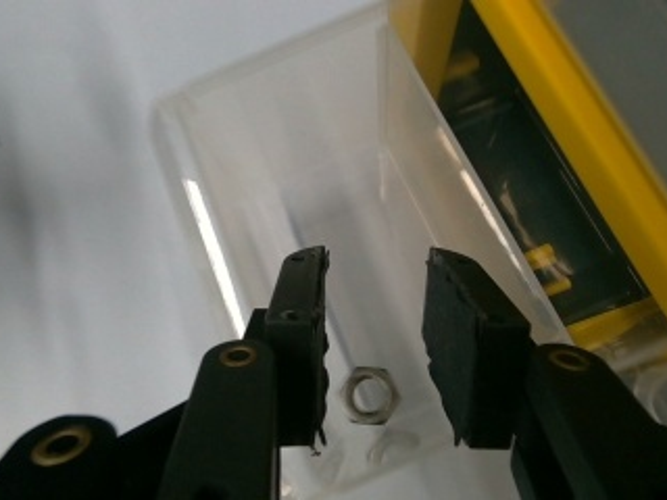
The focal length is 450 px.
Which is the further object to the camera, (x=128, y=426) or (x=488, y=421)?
(x=128, y=426)

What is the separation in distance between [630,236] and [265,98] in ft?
0.365

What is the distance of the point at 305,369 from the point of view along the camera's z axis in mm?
74

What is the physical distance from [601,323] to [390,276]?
0.089 metres

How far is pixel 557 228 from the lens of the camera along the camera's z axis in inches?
8.21

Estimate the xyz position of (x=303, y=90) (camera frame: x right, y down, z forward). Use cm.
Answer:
(-1.0, -5.4, 15.4)

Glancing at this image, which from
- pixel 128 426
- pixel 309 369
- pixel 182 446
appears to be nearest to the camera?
pixel 182 446

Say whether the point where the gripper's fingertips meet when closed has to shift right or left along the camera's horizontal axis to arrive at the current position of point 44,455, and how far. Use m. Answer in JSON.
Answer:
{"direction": "left", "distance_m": 0.043}

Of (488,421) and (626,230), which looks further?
(626,230)

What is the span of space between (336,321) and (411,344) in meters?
0.036

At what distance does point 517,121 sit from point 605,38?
12.2 cm

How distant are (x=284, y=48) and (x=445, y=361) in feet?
0.335

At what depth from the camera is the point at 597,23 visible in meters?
0.103

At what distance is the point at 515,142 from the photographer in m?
0.219

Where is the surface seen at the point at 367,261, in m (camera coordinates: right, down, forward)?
(0.017, 0.006, 0.221)

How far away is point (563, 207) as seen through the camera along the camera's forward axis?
8.32 inches

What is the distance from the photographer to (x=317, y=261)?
98mm

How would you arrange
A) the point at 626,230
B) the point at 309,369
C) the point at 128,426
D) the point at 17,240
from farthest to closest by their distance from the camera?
the point at 17,240
the point at 128,426
the point at 626,230
the point at 309,369

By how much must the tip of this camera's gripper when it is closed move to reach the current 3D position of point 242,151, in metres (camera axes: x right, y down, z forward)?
(-0.042, -0.046, 0.059)

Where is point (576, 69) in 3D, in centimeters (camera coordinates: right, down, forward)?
(5.7, -4.2, 10.6)

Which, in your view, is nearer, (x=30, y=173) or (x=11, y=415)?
(x=11, y=415)

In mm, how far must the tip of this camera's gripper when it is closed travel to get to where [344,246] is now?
112

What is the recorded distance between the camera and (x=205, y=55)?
0.262 m

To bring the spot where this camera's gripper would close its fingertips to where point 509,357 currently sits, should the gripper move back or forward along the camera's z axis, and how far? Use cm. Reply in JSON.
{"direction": "back", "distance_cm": 4.0}

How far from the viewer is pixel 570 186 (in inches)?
8.40

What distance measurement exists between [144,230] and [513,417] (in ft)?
0.682

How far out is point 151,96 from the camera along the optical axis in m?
0.256
